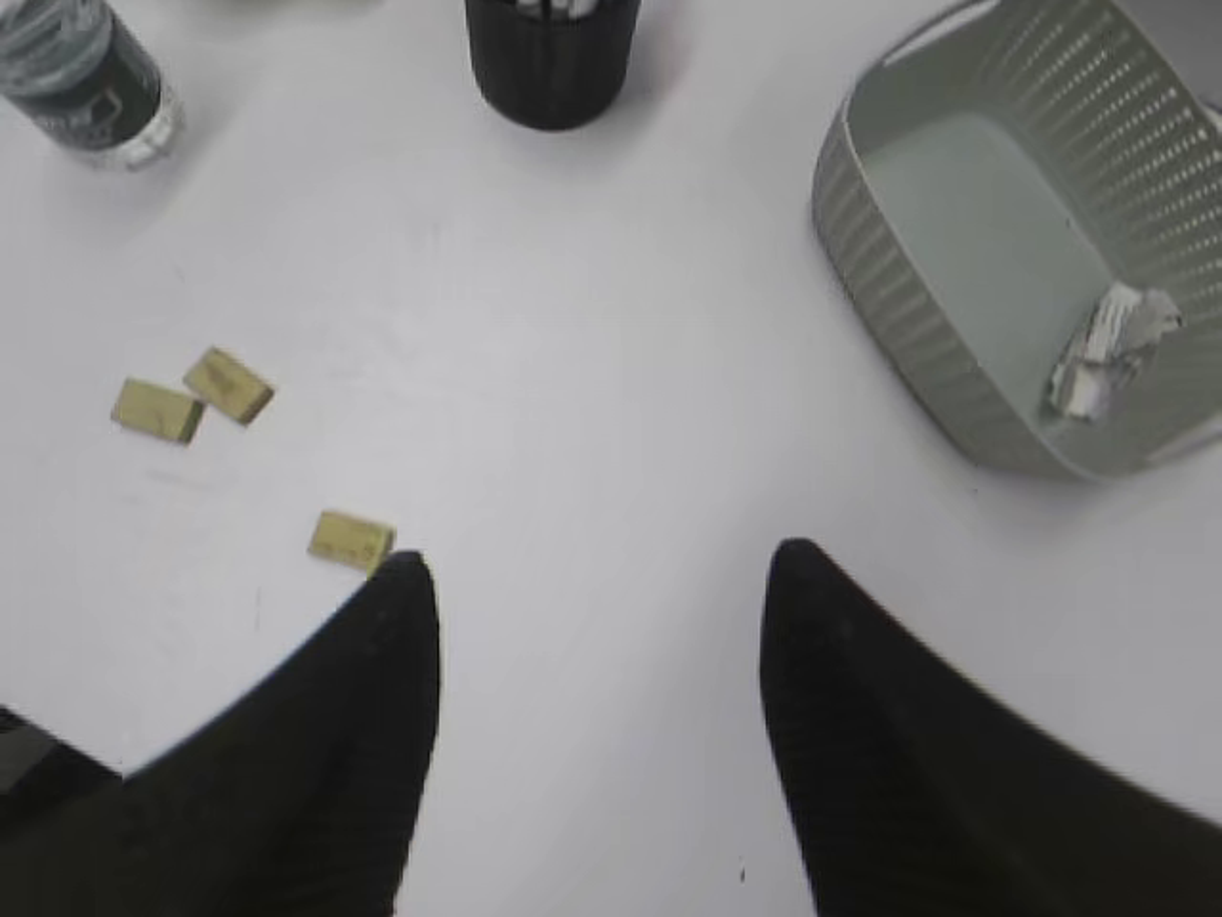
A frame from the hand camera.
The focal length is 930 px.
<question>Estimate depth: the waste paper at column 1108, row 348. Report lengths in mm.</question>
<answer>452 mm, roughly.</answer>
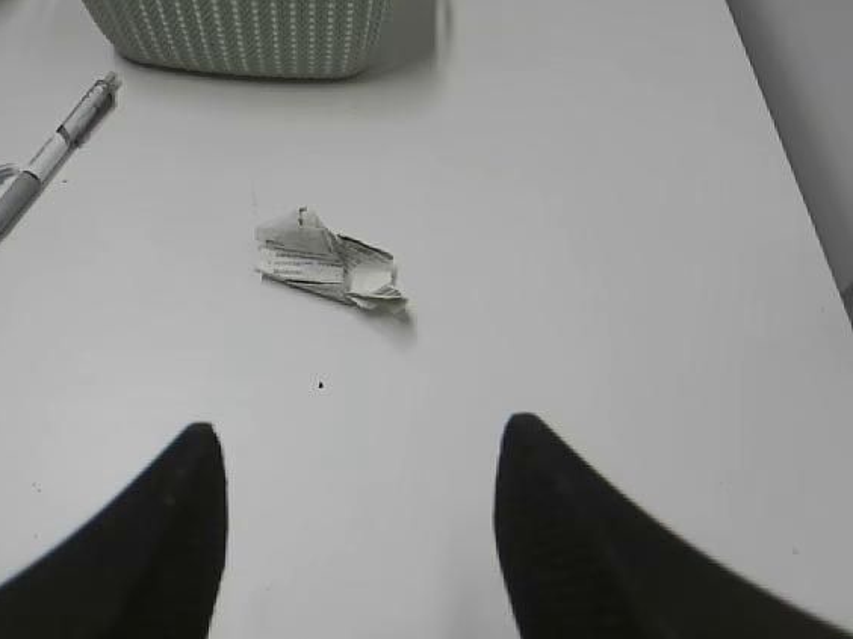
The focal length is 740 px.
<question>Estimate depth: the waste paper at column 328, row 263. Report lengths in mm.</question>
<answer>386 mm, roughly.</answer>
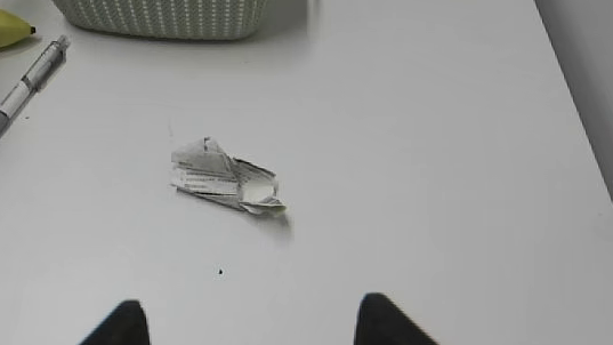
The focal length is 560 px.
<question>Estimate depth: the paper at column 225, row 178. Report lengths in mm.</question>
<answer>384 mm, roughly.</answer>
